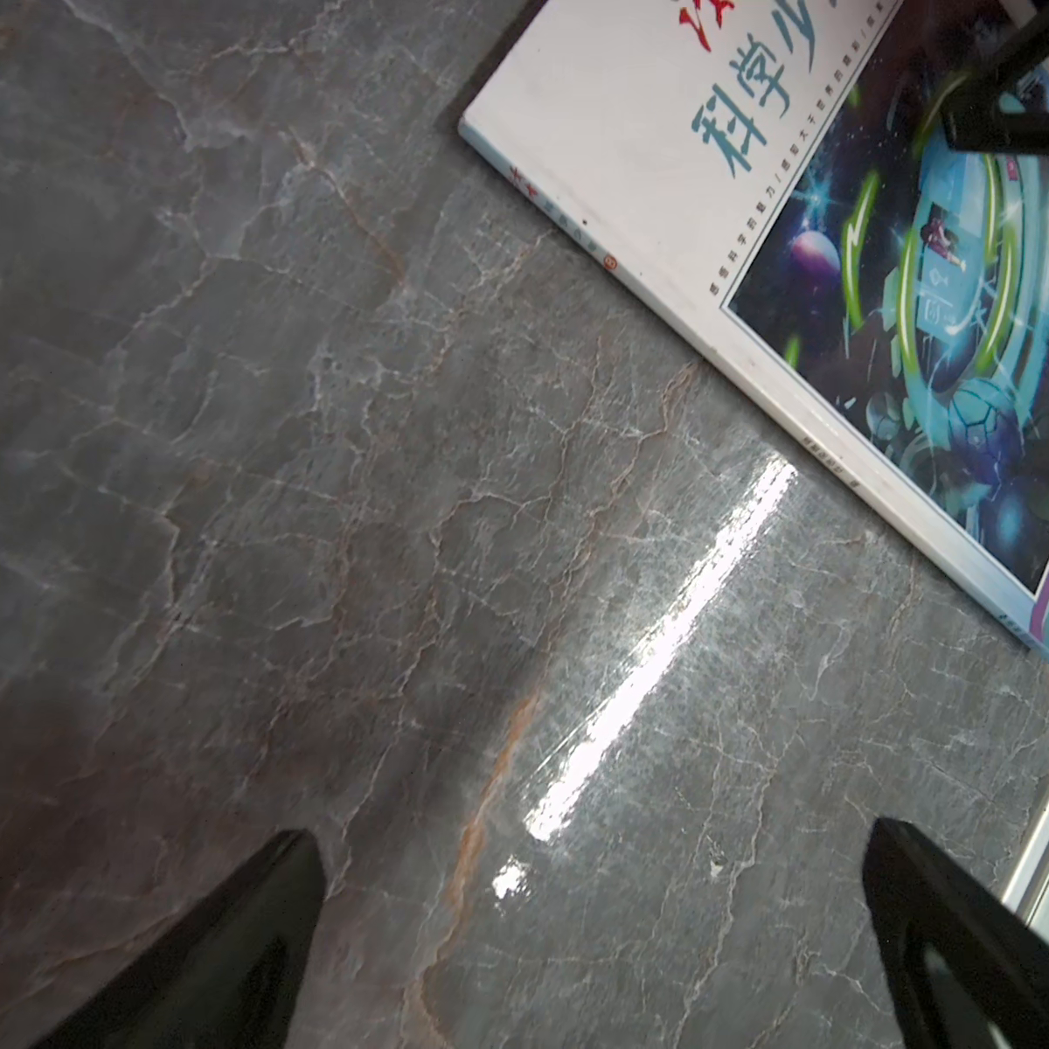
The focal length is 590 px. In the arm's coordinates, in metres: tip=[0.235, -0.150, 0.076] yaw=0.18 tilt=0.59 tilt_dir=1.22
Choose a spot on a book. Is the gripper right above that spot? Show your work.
Book: pixel (941, 303)
Going straight down, the gripper lands at: (514, 727)
Offset right in the image ≈ 0.153 m
Offset up in the image ≈ 0.126 m
Image right, in the arm's axes = (cos(yaw), sin(yaw)) = (cos(0.18), sin(0.18)) = (0.984, 0.179)
Image up, in the arm's axes = (-sin(yaw), cos(yaw)) = (-0.179, 0.984)
Move = offset right × image right + offset up × image up = 0.153 × (0.984, 0.179) + 0.126 × (-0.179, 0.984) = (0.128, 0.151) m
Goal = tip + move = (0.235, -0.150) + (0.128, 0.151) = (0.363, 0.001) m
Distance to move = √(0.128² + 0.151²) = 0.198 m
Lined up (within 0.02 m)? 0.198 ≥ 0.02, so no
